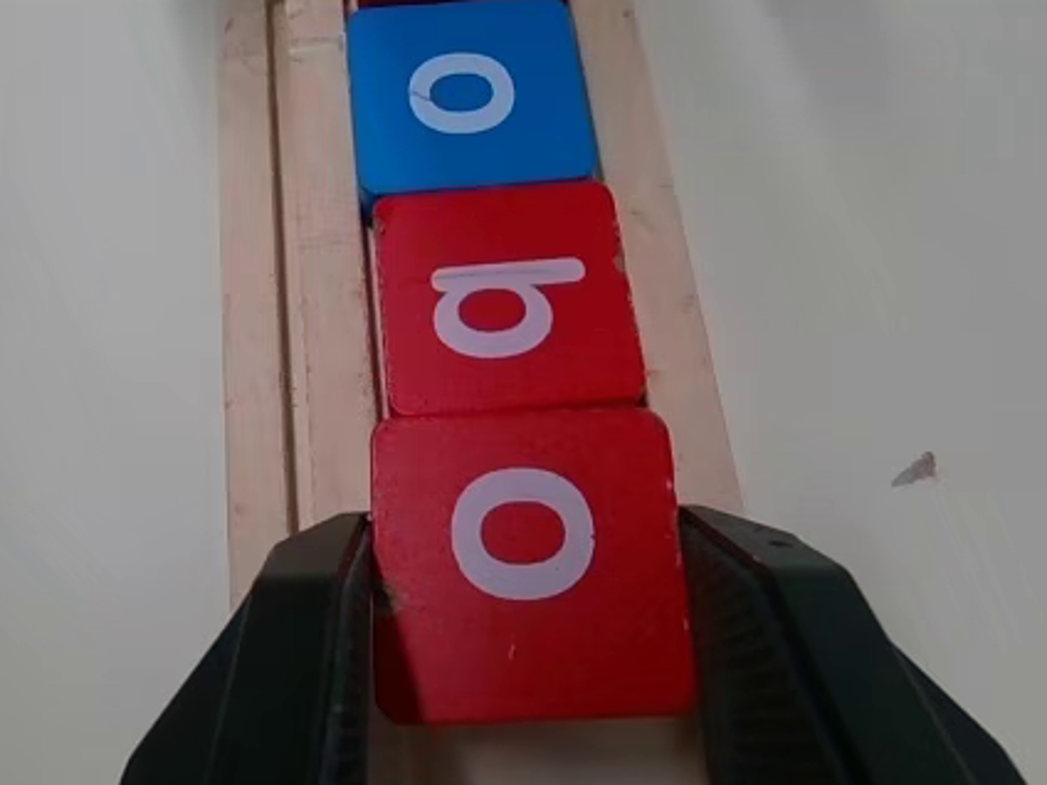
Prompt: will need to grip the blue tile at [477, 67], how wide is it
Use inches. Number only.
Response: 1.1

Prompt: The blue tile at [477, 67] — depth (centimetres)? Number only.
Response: 11.7

